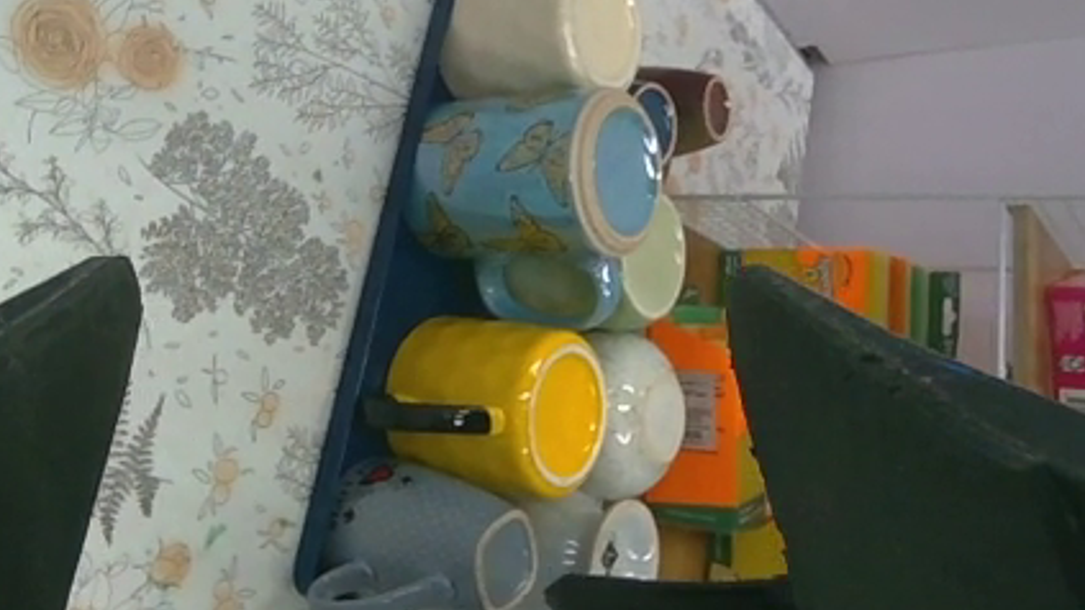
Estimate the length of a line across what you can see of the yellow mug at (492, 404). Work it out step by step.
Actual span ≈ 11.1 cm
Opposite edges: (388, 385), (603, 425)
Span in the image = √((603 − 388)² + (425 − 385)²) = 219 px
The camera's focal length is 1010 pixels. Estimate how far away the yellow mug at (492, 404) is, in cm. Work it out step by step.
Distance = focal length × actual span / span in the image = 1010 × 11.1 / 219 = 51.2 cm
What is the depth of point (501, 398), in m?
0.474
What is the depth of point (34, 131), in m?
0.382
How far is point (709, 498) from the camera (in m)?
0.654
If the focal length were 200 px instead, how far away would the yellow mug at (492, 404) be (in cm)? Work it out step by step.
Distance = focal length × actual span / span in the image = 200 × 11.1 / 219 = 10.1 cm
